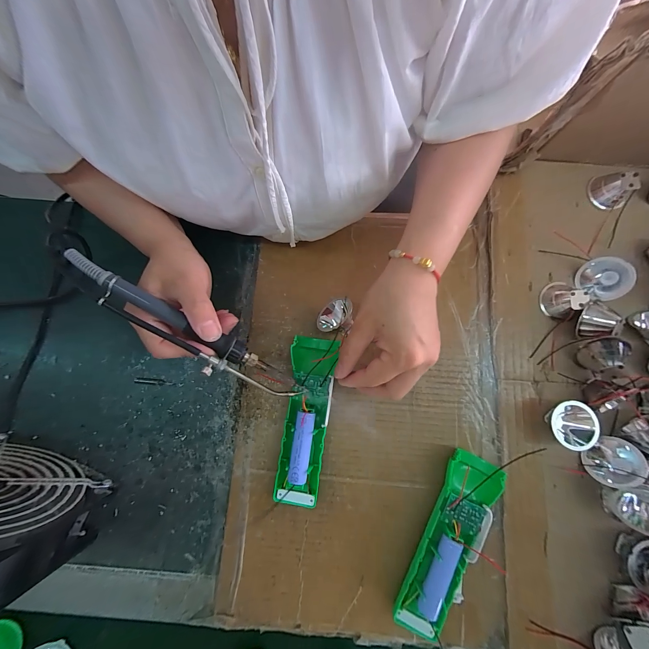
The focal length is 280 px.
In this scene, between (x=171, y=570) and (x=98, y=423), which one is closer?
(x=171, y=570)

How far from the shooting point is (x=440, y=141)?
0.23 meters

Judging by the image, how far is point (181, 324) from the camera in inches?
8.79

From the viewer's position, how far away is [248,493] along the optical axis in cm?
27.4

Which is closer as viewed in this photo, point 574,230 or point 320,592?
point 320,592

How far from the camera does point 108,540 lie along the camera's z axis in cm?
25.8

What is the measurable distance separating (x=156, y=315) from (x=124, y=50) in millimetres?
165

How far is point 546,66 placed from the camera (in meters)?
0.19

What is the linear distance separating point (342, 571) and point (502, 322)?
293 millimetres

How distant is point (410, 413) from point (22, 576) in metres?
0.33

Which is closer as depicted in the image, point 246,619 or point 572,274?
point 246,619

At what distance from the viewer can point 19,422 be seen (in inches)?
10.88

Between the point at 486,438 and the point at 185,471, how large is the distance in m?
0.31

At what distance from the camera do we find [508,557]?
0.26m

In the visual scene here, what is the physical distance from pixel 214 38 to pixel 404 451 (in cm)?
34.3

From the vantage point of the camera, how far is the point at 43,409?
286mm

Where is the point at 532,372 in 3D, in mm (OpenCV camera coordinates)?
(217, 50, 288)

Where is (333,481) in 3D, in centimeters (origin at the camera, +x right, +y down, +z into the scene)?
(0.9, 15.7, 27.5)

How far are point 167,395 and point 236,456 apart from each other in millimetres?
101

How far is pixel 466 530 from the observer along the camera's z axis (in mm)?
246

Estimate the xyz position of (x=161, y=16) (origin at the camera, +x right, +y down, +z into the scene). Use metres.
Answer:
(-0.085, -0.160, 0.143)
